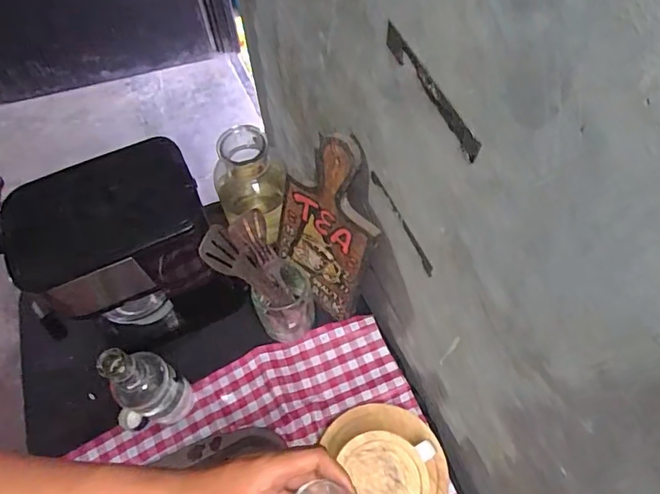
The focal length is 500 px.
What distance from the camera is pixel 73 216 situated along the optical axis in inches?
20.80

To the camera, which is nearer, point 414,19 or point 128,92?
point 414,19

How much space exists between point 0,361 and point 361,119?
1.410 meters

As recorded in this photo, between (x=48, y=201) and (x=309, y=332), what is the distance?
36.8 centimetres

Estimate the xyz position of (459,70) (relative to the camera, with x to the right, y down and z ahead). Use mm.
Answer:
(78, -106, 294)

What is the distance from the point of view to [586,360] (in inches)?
11.49

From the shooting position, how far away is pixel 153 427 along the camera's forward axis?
0.648m

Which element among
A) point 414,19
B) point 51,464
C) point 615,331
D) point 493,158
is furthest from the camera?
point 51,464

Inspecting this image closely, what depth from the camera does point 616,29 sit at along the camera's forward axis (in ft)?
0.594

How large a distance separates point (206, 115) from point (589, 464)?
6.053 ft

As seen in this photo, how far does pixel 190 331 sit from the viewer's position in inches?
27.76

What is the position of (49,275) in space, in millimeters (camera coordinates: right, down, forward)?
(-277, 27, 492)

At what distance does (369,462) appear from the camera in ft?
1.762

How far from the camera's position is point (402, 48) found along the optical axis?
344 mm

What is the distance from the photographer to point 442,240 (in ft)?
1.361

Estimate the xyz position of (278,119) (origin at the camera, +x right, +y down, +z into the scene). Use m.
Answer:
(-0.099, -0.244, 0.937)

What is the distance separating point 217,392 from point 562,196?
1.817 feet

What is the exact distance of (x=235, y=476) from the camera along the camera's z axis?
14.86 inches

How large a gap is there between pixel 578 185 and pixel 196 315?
57.8 centimetres

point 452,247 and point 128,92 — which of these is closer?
point 452,247

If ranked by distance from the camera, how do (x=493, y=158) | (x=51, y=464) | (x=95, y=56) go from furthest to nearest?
(x=95, y=56), (x=51, y=464), (x=493, y=158)

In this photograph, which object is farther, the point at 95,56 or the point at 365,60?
the point at 95,56

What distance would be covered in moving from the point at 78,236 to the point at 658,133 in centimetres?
51.2
